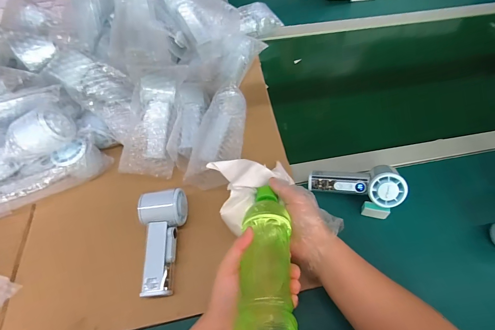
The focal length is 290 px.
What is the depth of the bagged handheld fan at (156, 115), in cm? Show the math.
Edge pixels: (158, 67), (145, 175)
Physical span ≈ 18.6 cm
Span in pixels = sqrt((158 - 145)^2 + (175 - 67)^2) = 109 px
Depth = focal length * physical span / span in pixels = 290 * 18.6 / 109 = 49.5 cm
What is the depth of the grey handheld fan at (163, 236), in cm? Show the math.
Edge pixels: (162, 190), (165, 296)
Physical span ≈ 15.6 cm
Span in pixels = sqrt((165 - 162)^2 + (296 - 190)^2) = 106 px
Depth = focal length * physical span / span in pixels = 290 * 15.6 / 106 = 42.7 cm
